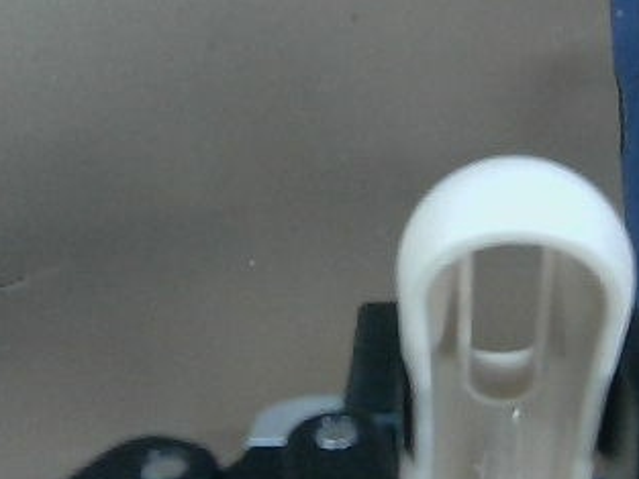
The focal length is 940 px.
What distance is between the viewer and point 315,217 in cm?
28.5

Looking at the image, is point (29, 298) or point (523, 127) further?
point (29, 298)

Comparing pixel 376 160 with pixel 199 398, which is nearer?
pixel 376 160

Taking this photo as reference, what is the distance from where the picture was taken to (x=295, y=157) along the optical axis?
0.278 meters

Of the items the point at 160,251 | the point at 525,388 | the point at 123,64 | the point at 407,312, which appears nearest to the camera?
the point at 407,312

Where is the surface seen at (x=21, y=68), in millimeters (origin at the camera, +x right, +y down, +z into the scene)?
(-86, -50, 280)

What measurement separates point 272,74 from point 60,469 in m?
0.160

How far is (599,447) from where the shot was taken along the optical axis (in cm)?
14.5

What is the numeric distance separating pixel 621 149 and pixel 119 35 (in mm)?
147

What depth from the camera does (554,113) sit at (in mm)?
260

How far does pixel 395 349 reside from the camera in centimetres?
13.7

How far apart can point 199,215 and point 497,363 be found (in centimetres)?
15.0

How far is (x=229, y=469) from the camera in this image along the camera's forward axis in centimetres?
11.5

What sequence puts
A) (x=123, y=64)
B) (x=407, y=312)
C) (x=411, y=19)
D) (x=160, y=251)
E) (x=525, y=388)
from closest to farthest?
(x=407, y=312), (x=525, y=388), (x=411, y=19), (x=123, y=64), (x=160, y=251)

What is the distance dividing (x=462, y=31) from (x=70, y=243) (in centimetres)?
13.7

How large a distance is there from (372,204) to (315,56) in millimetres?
48

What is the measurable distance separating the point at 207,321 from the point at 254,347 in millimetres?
17

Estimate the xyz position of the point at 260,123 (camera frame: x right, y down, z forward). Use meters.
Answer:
(-0.017, -0.034, 0.276)

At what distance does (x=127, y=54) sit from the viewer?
0.273m

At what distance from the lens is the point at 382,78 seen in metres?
0.263

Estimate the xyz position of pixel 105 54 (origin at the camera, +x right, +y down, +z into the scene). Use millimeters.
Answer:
(-61, -53, 274)

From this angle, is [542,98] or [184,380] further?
[184,380]

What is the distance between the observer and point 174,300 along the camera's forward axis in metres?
0.306
